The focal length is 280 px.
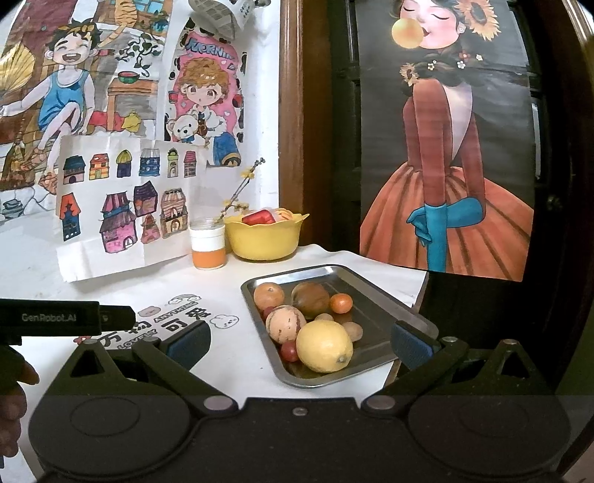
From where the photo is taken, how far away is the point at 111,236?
0.43m

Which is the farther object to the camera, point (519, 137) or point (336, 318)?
point (519, 137)

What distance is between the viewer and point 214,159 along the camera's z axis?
641 millimetres

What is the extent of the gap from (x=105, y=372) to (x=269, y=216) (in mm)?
575

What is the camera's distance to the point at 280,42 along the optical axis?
0.66 metres

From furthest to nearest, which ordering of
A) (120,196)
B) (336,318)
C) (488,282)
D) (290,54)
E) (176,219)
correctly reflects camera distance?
(488,282), (290,54), (176,219), (120,196), (336,318)

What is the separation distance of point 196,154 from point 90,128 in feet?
0.89

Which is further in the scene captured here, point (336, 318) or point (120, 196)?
point (120, 196)

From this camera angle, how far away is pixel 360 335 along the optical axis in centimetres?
32.1

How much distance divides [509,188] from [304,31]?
0.80 m

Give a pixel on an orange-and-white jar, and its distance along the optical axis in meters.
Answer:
(208, 243), 0.583 meters

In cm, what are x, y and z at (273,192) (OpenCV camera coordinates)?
(-8.1, -19.1, 80.4)

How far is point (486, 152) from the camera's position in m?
0.67

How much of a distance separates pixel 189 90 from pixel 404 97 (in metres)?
0.65

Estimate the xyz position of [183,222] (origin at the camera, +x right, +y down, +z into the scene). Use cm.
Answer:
(-26.6, -7.9, 58.7)

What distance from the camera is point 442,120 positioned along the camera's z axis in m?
0.71

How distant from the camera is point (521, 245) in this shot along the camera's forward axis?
0.69 metres

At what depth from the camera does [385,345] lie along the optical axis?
1.023 ft
